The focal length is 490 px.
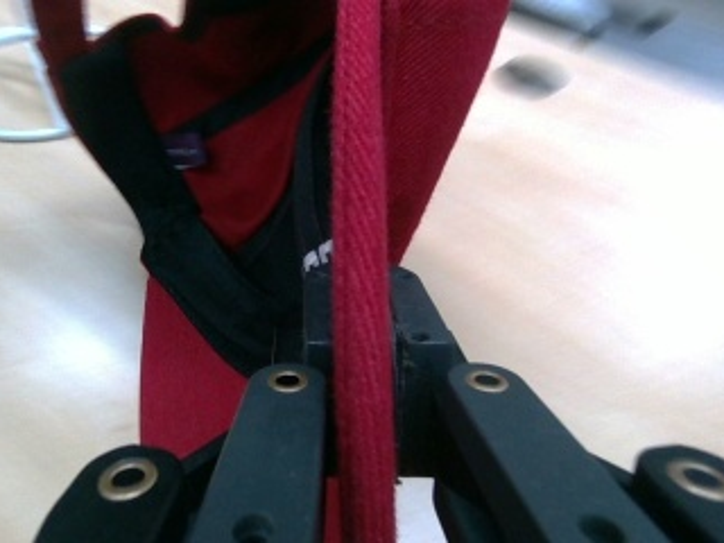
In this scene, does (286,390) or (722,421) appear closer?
(286,390)

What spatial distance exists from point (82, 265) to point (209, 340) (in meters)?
0.084

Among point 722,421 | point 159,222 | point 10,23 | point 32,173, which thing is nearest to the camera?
point 159,222

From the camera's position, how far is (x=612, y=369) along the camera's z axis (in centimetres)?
23.9

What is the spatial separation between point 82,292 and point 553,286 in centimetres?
23.5

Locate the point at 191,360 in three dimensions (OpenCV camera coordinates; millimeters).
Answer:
(-72, 38, 200)

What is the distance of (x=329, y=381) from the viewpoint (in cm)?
8.0

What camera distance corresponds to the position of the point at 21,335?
201 millimetres

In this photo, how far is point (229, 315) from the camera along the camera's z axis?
195 millimetres

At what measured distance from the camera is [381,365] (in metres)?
0.074

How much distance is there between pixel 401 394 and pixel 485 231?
0.216 m

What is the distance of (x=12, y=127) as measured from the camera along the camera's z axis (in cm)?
28.0

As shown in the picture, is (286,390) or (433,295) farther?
(433,295)

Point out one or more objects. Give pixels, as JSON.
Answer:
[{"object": "cap", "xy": [446, 111]}]

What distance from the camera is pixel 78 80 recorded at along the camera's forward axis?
0.535 ft

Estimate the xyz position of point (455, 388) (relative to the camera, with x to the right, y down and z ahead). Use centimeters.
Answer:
(1.3, 1.7, 7.2)

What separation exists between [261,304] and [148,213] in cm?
6.6

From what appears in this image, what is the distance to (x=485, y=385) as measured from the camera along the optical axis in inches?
2.95
